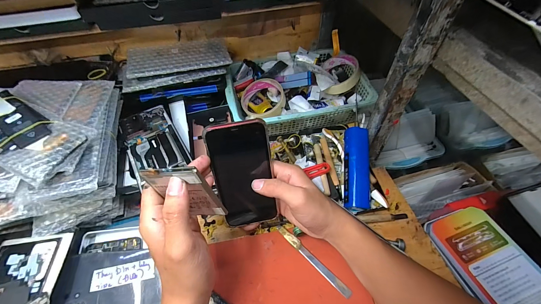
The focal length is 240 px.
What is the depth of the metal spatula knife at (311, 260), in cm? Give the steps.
Opposite edges: (278, 226), (350, 296)
Actual span across the line of sight: about 13.9 cm
Span in pixels = sqrt((350 - 278)^2 + (296 - 226)^2) = 100 px
Depth = focal length * actual span / span in pixels = 240 * 13.9 / 100 = 33.4 cm
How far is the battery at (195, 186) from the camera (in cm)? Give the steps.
Opposite edges: (150, 168), (226, 214)
Actual span across the line of sight: about 8.9 cm
Span in pixels = sqrt((226 - 150)^2 + (214 - 168)^2) = 89 px
Depth = focal length * actual span / span in pixels = 240 * 8.9 / 89 = 24.0 cm
